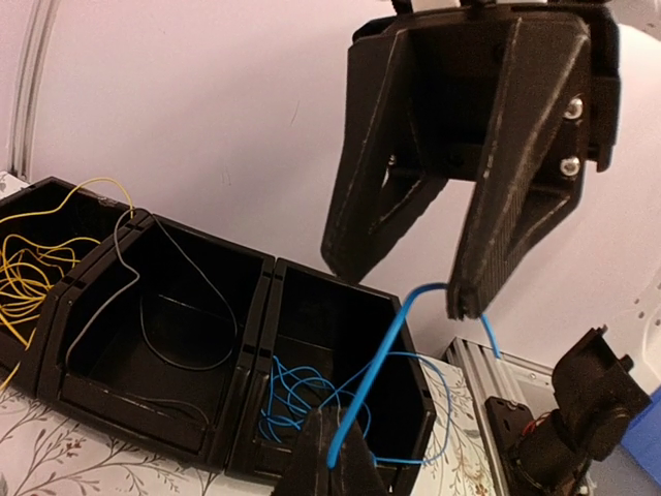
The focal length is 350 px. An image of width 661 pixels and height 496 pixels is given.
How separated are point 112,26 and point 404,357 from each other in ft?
1.68

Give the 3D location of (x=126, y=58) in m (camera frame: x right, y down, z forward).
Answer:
(-0.258, -0.237, 0.358)

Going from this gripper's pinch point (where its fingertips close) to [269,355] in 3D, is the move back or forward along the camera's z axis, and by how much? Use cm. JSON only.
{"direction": "forward", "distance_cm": 10.4}

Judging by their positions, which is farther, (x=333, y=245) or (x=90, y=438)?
(x=90, y=438)

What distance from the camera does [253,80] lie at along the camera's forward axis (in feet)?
1.19

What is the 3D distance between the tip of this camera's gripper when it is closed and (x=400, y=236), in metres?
0.06

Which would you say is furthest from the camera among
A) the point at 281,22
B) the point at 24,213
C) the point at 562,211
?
the point at 281,22

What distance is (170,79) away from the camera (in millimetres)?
366

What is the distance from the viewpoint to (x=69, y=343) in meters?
0.16

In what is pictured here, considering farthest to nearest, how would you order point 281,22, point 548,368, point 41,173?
point 548,368
point 41,173
point 281,22

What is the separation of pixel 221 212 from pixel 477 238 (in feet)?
1.29

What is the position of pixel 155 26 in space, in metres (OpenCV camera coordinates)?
(-0.213, -0.268, 0.342)

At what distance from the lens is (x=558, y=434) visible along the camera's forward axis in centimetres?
23.0

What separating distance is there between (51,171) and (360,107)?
55.1 cm

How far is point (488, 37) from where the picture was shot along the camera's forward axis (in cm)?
8.6

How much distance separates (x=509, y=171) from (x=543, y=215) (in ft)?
0.11

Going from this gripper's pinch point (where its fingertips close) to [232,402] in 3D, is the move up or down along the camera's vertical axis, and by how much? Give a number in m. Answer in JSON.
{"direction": "down", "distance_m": 0.035}

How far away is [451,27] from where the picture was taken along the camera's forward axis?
0.09m

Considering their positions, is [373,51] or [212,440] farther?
[212,440]

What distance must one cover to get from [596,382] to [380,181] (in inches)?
9.98

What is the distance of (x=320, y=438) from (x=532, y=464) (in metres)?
0.30

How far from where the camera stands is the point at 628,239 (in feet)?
1.27

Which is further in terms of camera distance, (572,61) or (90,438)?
(90,438)

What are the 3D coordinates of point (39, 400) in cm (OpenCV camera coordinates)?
(-16.9, 9.2, 14.4)

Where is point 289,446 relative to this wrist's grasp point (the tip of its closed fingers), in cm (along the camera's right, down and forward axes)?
(-2.3, 6.6, 8.8)

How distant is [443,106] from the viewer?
0.387 feet

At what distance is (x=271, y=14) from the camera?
0.33 metres
